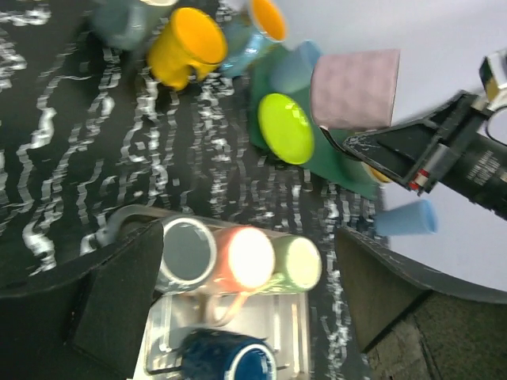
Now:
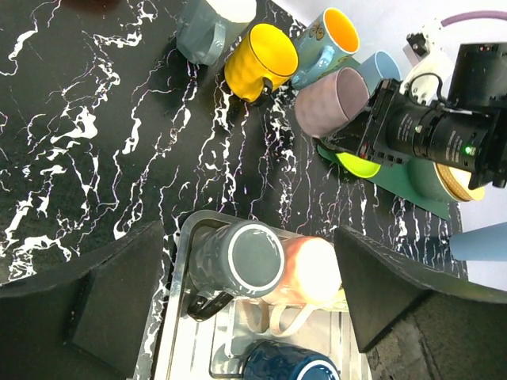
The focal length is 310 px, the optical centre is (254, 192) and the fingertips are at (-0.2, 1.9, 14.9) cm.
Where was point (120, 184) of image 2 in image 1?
[33, 181]
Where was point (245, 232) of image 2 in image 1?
[173, 226]
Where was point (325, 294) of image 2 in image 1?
[258, 280]
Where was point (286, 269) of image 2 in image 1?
[219, 259]
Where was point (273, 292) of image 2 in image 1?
[207, 283]
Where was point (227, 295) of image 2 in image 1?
[158, 291]
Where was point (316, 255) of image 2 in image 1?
[249, 243]
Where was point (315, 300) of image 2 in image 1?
[250, 287]
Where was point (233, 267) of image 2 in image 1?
[162, 263]
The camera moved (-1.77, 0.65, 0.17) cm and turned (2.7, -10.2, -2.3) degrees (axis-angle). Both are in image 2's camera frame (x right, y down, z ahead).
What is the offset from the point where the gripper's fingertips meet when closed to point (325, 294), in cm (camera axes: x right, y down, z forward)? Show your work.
Same point in image 1: (258, 280)
Lens distortion: small
With the camera's turn undone = (258, 280) rotated by (-2.7, 10.2, 2.3) degrees = (310, 299)
Disparity in x = 310 − 325 = -15 px
Pixels from centre = 310 − 254 = 56 px
Depth = (focal length × move right − pixels from centre × move ahead) ÷ disparity = (310 × (-1.77) − 56 × 0.17) ÷ (-15) = (-548.7 − 9.52) ÷ (-15) = -558.22 ÷ (-15) = 37.2 cm
Right of the camera = (x − centre x) × depth ÷ focal length = (325 − 254) × 37.2 ÷ 310 = 8.5 cm
Down from the camera = (y − centre y) × depth ÷ focal length = (294 − 192) × 37.2 ÷ 310 = 12.2 cm
Offset = (right, down, depth) − fingertips = (8.5, 12.2, 37.2) − (-0.2, 1.9, 14.9) = (8.7, 10.3, 22.3) cm
Would the fingertips close on that exact spot? no
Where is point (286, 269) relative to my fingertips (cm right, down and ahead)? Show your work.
Same point in image 1: (219, 259)
Lens distortion: small
With the camera's turn undone = (219, 259) rotated by (-2.7, 10.2, 2.3) degrees = (271, 274)
Disparity in x = 271 − 286 = -15 px
Pixels from centre = 271 − 254 = 17 px
Depth = (focal length × move right − pixels from centre × move ahead) ÷ disparity = (310 × (-1.77) − 17 × 0.17) ÷ (-15) = (-548.7 − 2.89) ÷ (-15) = -551.59 ÷ (-15) = 36.8 cm
Right of the camera = (x − centre x) × depth ÷ focal length = (286 − 254) × 36.8 ÷ 310 = 3.8 cm
Down from the camera = (y − centre y) × depth ÷ focal length = (269 − 192) × 36.8 ÷ 310 = 9.1 cm
Offset = (right, down, depth) − fingertips = (3.8, 9.1, 36.8) − (-0.2, 1.9, 14.9) = (4.0, 7.2, 21.9) cm
Would the fingertips close on that exact spot? no
